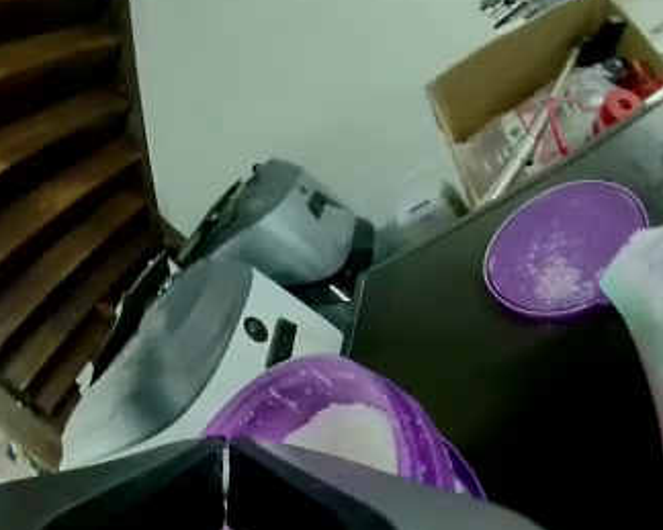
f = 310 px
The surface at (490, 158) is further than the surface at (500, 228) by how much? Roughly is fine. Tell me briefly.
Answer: Estimated 40 cm.
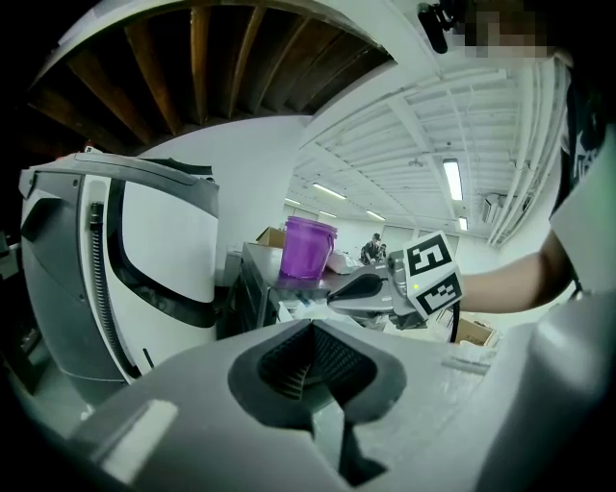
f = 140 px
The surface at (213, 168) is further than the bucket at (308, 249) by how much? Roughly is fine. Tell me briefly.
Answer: Estimated 79 cm.
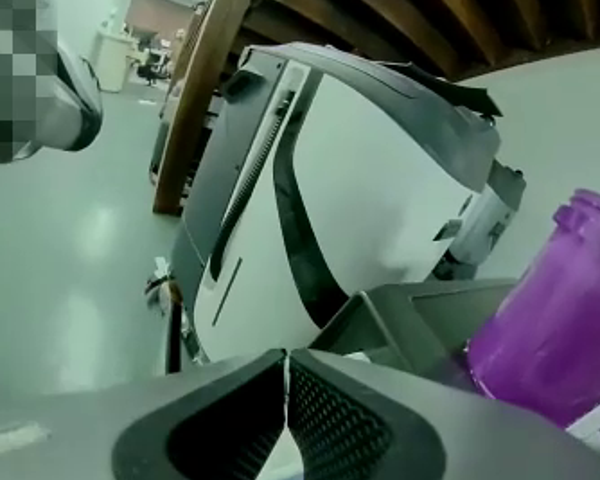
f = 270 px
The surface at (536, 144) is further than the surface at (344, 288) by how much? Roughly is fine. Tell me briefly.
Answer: Estimated 57 cm.
